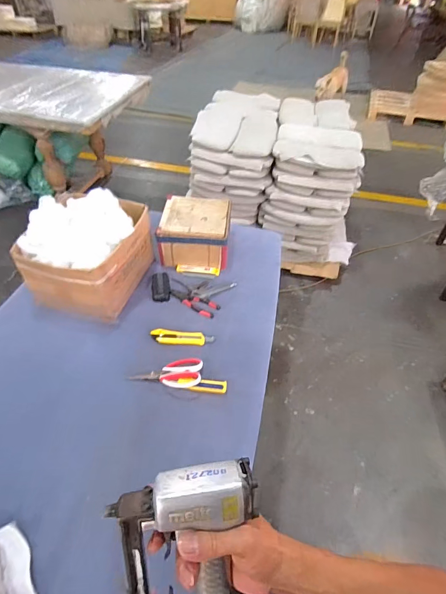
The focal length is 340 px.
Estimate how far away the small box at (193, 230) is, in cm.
111.3
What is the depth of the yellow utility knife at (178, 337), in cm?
88.9
